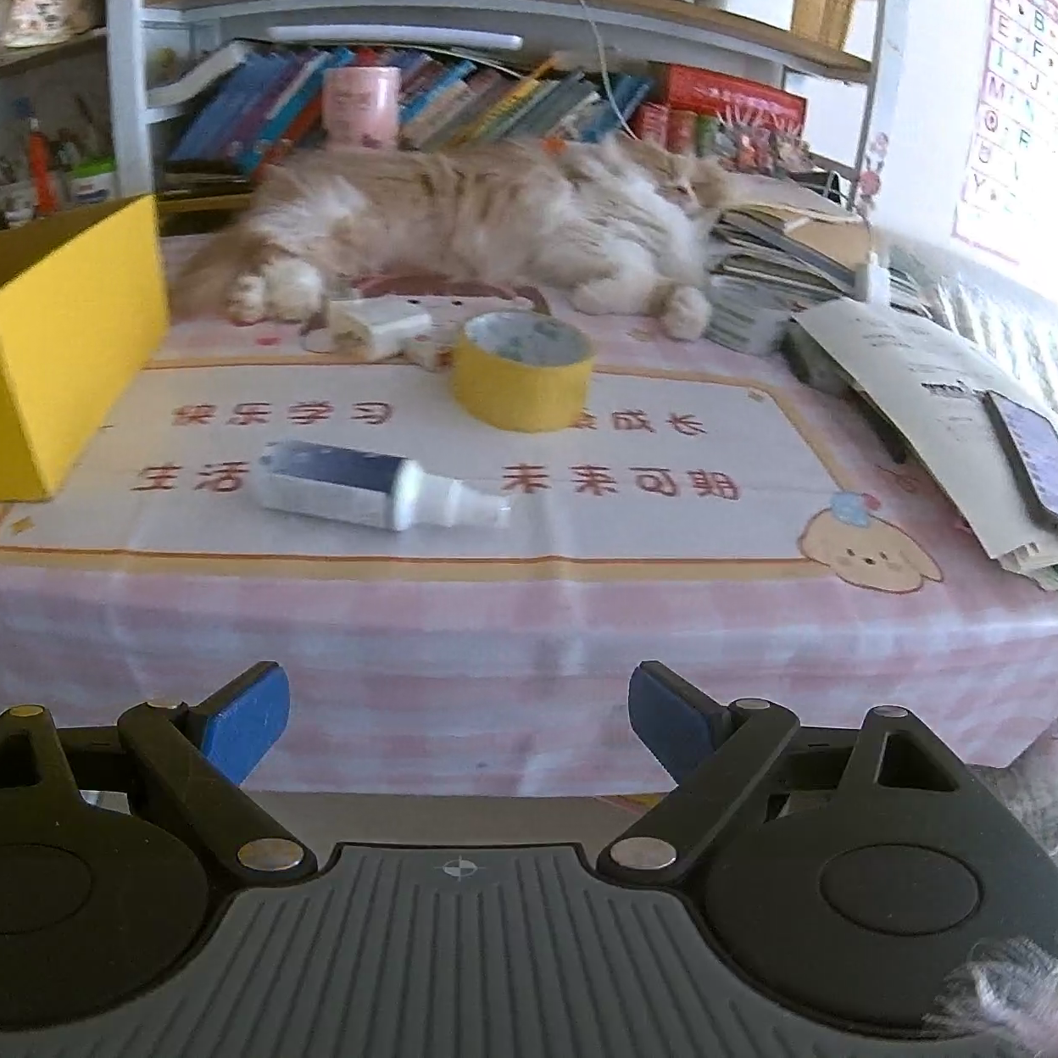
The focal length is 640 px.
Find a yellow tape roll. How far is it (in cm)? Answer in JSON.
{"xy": [523, 367], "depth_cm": 34.2}
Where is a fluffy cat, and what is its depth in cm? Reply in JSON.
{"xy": [608, 221], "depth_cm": 52.9}
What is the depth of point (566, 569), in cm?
28.2
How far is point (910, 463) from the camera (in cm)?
37.7
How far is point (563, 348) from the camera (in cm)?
39.6
